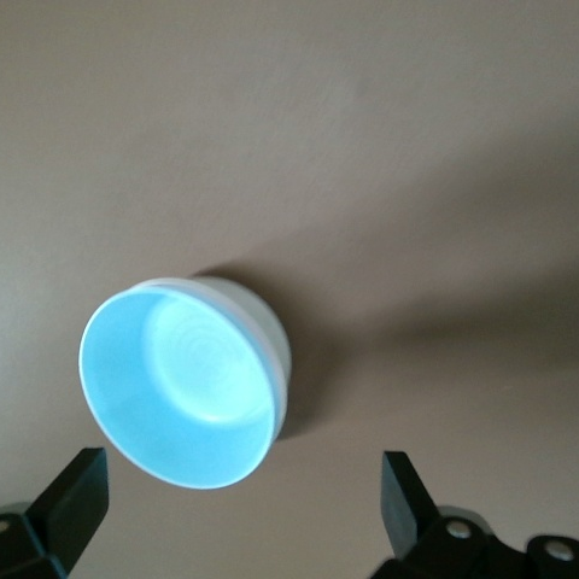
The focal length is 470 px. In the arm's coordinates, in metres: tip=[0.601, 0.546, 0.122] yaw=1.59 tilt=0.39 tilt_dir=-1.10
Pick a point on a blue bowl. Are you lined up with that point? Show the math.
Blue bowl: at (181, 392)
Spot straight below the gripper: (330, 339)
Error right in the image ~ -0.093 m
Error up in the image ~ -0.042 m
Image right, in the arm's axes = (cos(yaw), sin(yaw)) = (cos(1.59), sin(1.59)) = (-0.019, 1.000)
Image up, in the arm's axes = (-sin(yaw), cos(yaw)) = (-1.000, -0.019)
Move = error right * image right + error up * image up = -0.093 * (-0.019, 1.000) + (-0.042) * (-1.000, -0.019) = (0.044, -0.092) m
Target = tip + move = (0.601, 0.546) + (0.044, -0.092) = (0.645, 0.454) m
Distance to move = sqrt(0.044**2 + (-0.092)**2) = 0.102 m
Lined up (within 0.02 m)? 0.102 >= 0.02, so no
